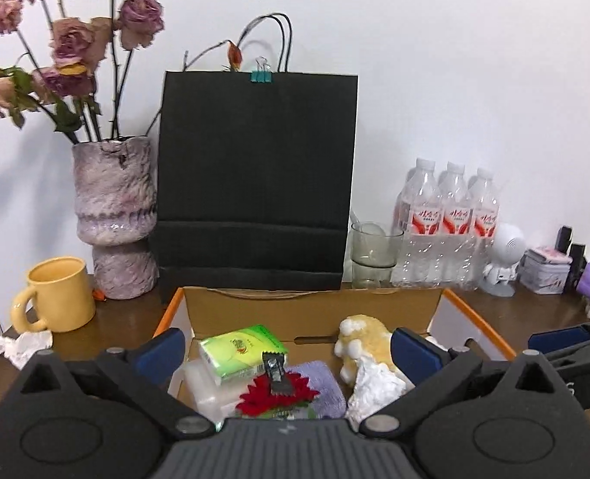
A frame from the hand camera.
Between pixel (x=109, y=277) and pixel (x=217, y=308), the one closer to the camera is pixel (x=217, y=308).
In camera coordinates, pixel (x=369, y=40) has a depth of 457 mm.
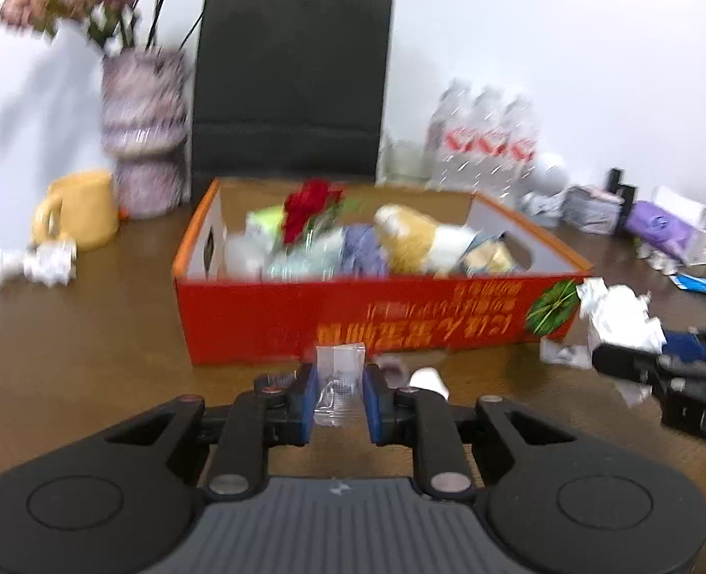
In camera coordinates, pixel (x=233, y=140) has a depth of 458 mm.
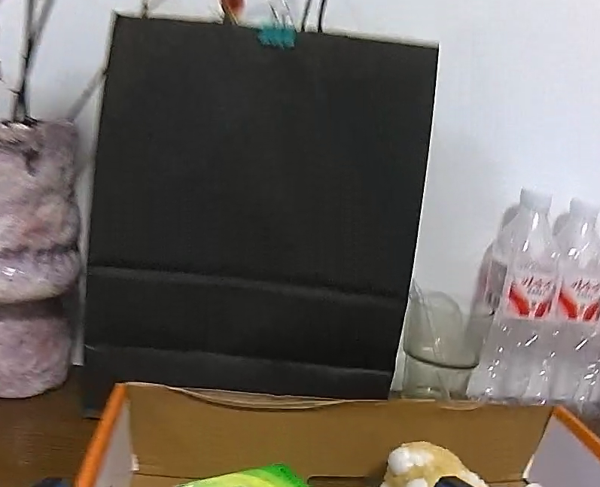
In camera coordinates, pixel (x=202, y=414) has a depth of 363 mm.
